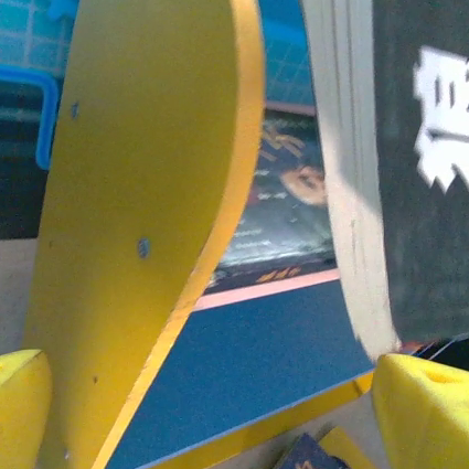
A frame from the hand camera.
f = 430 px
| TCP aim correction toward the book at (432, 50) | right by 7.2 cm; up by 5.8 cm |
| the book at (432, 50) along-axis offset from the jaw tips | 8.3 cm |
